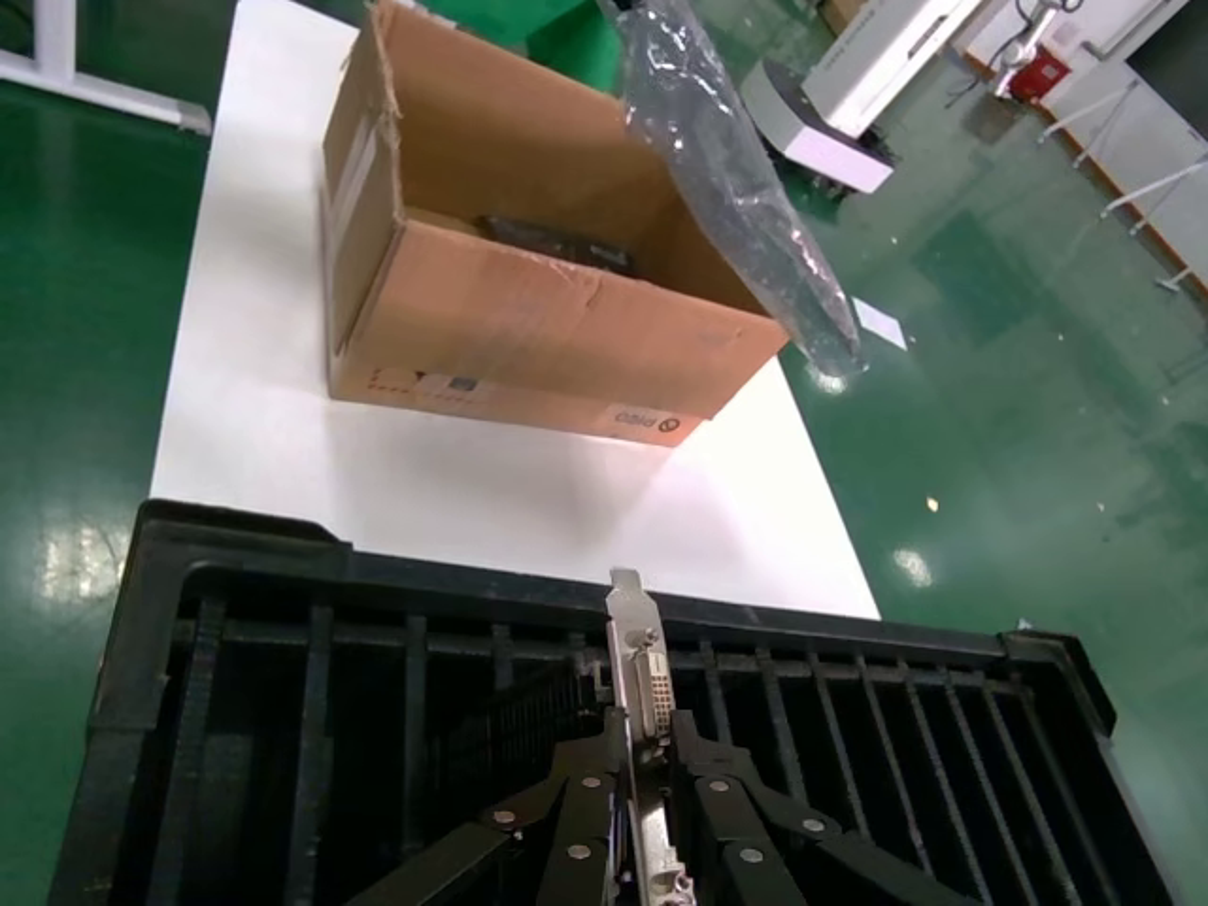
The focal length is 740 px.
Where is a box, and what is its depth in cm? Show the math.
Location: (450, 133)
Edges: (529, 423), (577, 85)
Span in the image = sqrt((577 - 529)**2 + (423 - 85)**2) = 341 px
Physical span ~ 28.4 cm
Distance from the camera = focal length * physical span / span in the image = 740 * 28.4 / 341 = 61.6 cm
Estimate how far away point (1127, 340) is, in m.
4.565
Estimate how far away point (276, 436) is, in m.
0.478
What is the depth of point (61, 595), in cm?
95.4
